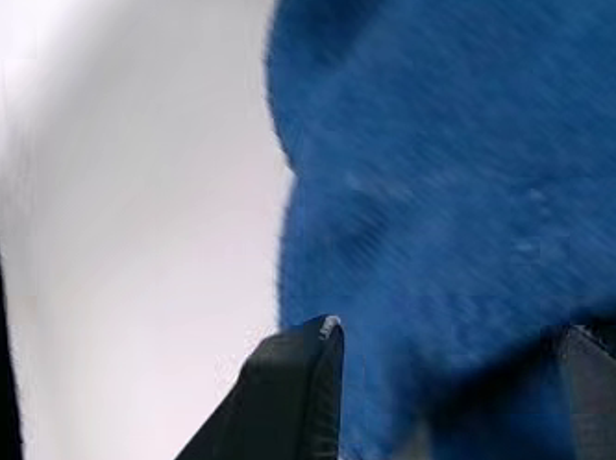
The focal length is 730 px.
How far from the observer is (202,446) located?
2.77 inches

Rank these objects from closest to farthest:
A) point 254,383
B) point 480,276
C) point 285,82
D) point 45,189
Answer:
point 254,383 < point 480,276 < point 285,82 < point 45,189

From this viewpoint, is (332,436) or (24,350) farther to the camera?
(24,350)

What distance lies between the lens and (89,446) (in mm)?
184

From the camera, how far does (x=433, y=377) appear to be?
9.9 cm

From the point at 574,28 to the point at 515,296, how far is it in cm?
4.2

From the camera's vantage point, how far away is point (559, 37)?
10.6 cm

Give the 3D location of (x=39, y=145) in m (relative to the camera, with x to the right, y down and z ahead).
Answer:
(-0.101, -0.032, 0.289)

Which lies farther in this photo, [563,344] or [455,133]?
[455,133]

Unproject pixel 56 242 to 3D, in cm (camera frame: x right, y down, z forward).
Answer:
(-8.1, 0.5, 24.4)

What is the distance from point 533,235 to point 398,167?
2.9 cm

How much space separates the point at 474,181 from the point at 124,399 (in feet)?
0.372

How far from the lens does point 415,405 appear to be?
0.331 feet

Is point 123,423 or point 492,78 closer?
point 492,78

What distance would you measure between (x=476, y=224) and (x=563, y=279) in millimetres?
17

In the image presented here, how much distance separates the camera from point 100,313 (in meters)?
0.206

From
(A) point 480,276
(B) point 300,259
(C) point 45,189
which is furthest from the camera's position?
(C) point 45,189

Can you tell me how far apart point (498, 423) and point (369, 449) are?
0.069ft

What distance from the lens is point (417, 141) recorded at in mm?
117

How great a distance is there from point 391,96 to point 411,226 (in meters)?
0.026

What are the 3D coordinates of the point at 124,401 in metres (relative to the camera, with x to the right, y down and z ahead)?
(-0.045, 0.043, 0.182)

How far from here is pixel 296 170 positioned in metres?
0.134

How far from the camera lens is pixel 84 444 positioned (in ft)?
0.612
